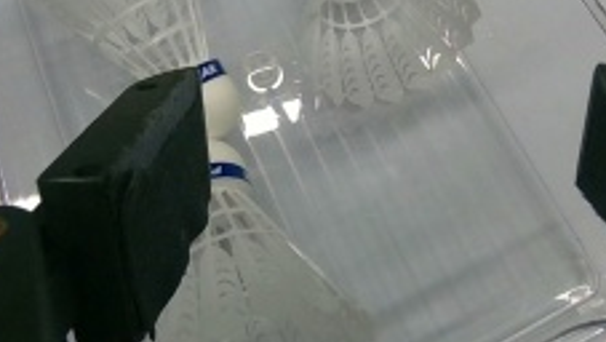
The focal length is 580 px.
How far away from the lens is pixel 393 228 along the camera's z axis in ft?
0.675

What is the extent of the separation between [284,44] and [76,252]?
6.46 inches

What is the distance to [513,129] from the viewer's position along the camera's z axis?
0.220 metres

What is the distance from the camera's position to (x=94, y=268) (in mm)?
79

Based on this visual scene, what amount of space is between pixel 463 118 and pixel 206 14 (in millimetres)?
110

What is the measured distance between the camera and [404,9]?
0.727 feet

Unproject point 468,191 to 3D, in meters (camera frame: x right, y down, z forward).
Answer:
(0.061, 0.007, 0.211)

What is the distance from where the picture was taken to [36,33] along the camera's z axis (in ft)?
0.752

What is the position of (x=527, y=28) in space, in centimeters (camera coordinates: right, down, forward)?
(9.6, -6.1, 23.5)

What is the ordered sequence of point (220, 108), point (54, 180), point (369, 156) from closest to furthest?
1. point (54, 180)
2. point (220, 108)
3. point (369, 156)

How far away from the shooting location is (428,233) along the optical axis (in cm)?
20.5

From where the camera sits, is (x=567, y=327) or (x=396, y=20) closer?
(x=567, y=327)

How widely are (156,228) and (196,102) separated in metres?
0.025

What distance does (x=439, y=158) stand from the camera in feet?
0.705

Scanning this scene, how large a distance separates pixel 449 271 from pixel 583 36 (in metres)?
0.120

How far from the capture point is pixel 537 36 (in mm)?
234

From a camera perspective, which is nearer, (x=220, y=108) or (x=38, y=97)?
(x=220, y=108)

